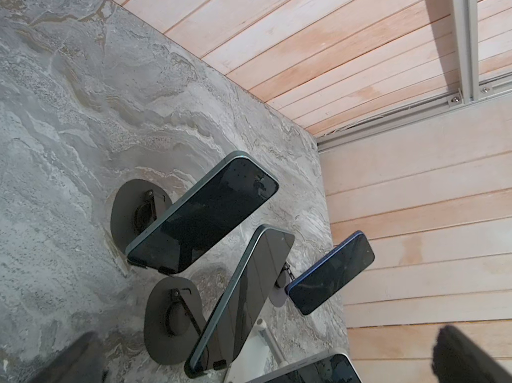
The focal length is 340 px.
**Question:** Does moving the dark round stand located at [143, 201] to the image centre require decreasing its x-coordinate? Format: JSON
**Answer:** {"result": "no"}

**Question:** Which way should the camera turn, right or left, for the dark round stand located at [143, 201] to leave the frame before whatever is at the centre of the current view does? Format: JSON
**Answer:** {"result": "right"}

